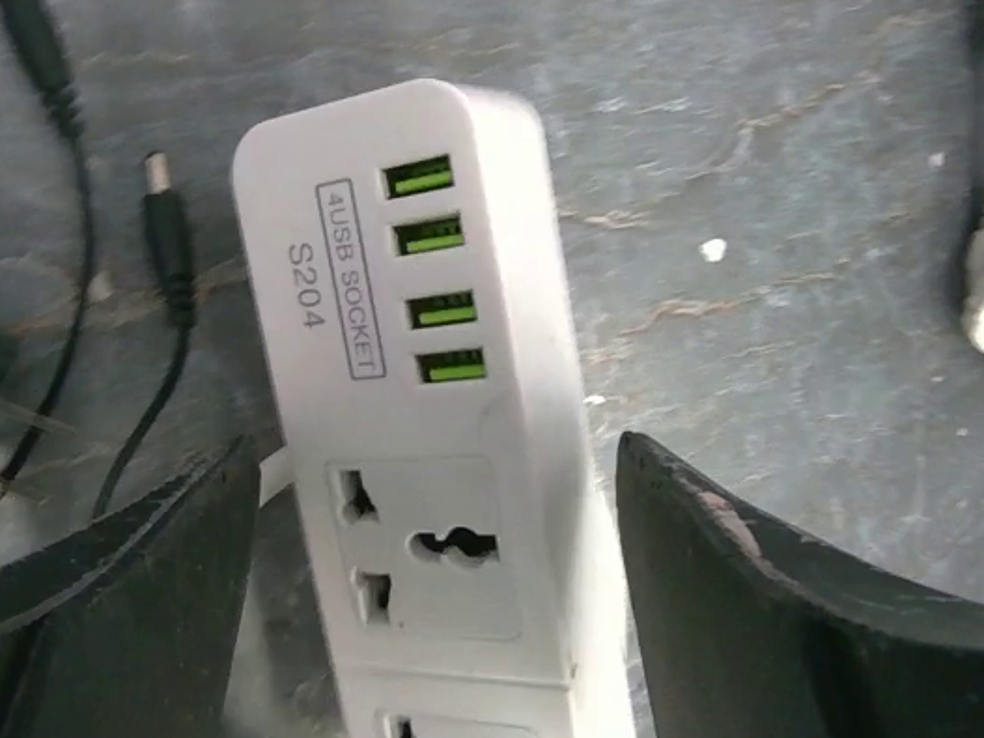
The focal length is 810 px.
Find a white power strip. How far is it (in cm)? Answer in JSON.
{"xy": [391, 180], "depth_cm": 11.6}
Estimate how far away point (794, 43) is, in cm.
22.7
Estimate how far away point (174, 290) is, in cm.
16.2
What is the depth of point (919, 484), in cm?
27.7
